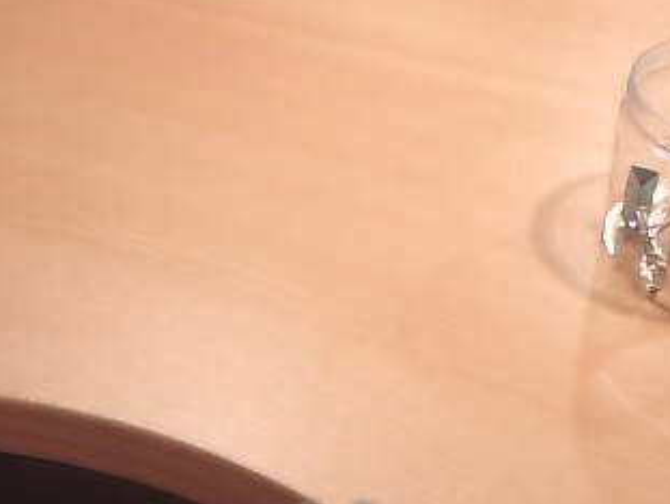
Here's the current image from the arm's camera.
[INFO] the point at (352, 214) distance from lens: 15.2 inches
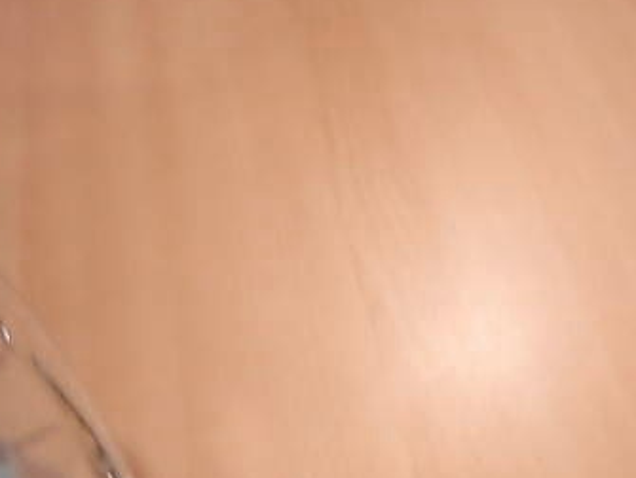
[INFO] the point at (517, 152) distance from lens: 15.1 inches
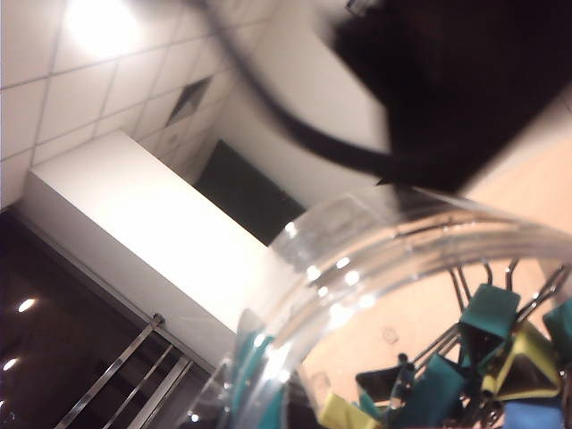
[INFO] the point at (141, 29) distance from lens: 91.8 inches
